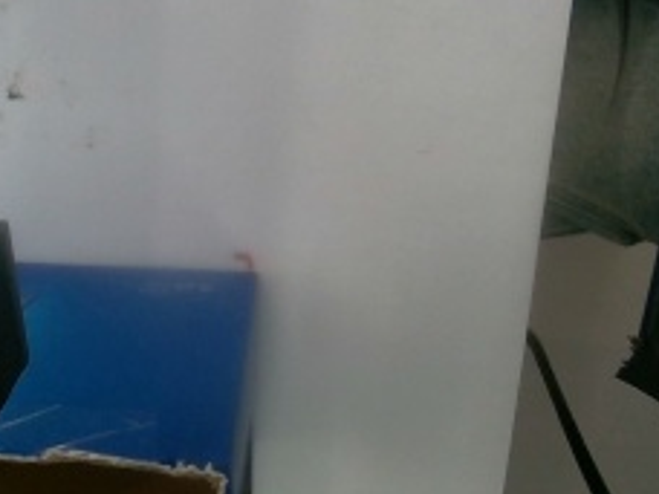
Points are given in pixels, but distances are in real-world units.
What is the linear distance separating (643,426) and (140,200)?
107.1 centimetres

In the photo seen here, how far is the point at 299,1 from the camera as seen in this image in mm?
283

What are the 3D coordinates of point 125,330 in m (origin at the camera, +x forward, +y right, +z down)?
(0.234, -0.078, 0.032)

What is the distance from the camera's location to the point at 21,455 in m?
0.15

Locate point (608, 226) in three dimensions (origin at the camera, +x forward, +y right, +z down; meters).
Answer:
(0.455, 0.191, -0.015)

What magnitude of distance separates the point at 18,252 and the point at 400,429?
220mm

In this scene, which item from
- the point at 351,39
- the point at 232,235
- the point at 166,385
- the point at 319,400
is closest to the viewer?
the point at 166,385

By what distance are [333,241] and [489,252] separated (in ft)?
0.26

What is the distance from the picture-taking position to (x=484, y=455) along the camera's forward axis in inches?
13.91

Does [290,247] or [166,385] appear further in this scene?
[290,247]

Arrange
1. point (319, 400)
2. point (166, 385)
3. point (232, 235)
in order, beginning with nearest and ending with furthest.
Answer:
point (166, 385), point (232, 235), point (319, 400)

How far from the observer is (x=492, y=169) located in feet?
1.02

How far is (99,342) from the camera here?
220mm

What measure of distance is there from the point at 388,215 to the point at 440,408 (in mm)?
110

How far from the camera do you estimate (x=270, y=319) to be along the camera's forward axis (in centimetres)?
32.3

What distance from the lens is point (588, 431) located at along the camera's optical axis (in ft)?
3.65

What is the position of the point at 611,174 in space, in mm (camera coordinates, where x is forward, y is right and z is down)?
(418, 179, -47)

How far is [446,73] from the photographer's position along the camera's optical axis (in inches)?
11.68

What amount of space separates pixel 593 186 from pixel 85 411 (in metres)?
0.36

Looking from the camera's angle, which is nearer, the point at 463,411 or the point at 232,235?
the point at 232,235

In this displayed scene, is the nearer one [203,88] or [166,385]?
[166,385]

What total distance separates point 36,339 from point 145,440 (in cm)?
7.8

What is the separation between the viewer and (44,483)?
0.927ft
